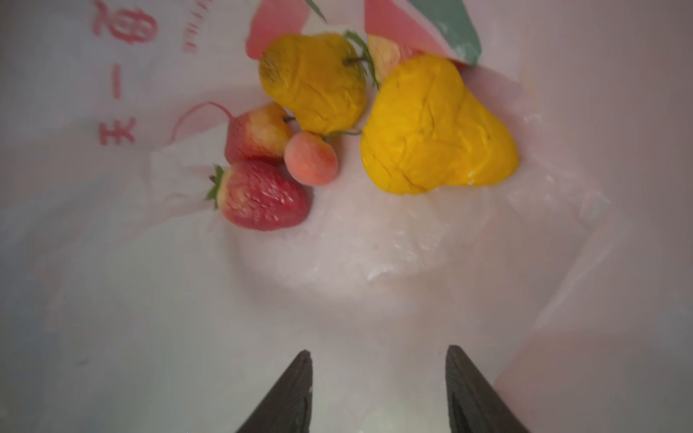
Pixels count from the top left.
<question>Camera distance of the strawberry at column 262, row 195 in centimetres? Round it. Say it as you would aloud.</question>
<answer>eighteen centimetres</answer>
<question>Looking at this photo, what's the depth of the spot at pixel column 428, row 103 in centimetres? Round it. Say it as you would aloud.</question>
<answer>twelve centimetres</answer>
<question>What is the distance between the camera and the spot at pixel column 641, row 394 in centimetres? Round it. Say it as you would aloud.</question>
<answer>ten centimetres</answer>
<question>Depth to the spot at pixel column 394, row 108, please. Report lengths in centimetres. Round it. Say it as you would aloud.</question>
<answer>thirteen centimetres</answer>
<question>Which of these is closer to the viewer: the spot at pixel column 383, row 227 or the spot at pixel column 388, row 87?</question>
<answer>the spot at pixel column 388, row 87</answer>
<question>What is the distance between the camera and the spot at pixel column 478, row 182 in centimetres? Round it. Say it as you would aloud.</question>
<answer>fourteen centimetres</answer>
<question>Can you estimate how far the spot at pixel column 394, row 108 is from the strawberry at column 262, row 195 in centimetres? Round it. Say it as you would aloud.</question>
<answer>eleven centimetres</answer>
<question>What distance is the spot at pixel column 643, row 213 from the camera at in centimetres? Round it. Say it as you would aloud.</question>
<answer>eleven centimetres</answer>
